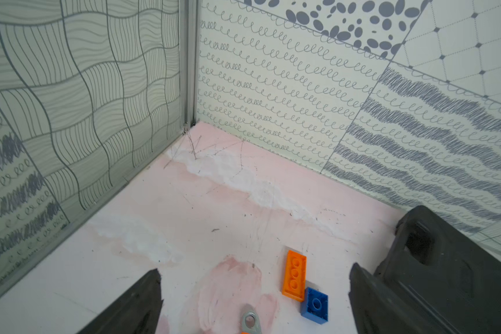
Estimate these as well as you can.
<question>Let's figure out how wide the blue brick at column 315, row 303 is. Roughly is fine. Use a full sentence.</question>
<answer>Side to side, the width of the blue brick at column 315, row 303 is about 4 cm.</answer>
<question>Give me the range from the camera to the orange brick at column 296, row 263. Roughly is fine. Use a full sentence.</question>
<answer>In camera coordinates, the orange brick at column 296, row 263 has a depth of 32 cm.</answer>
